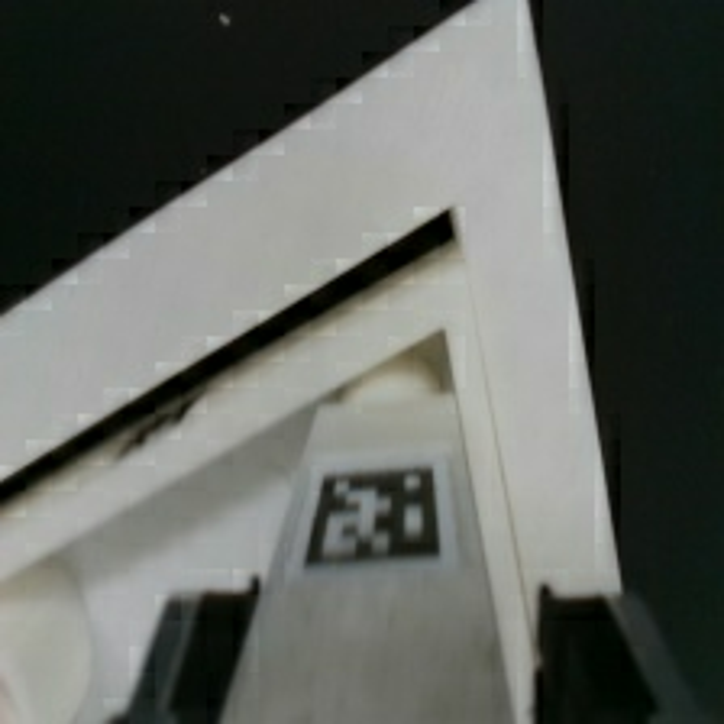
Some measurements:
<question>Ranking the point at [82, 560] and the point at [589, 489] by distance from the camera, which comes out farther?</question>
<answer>The point at [82, 560].</answer>
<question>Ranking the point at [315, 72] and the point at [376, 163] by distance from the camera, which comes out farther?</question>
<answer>The point at [315, 72].</answer>
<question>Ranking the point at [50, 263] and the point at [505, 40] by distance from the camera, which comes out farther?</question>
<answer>The point at [50, 263].</answer>
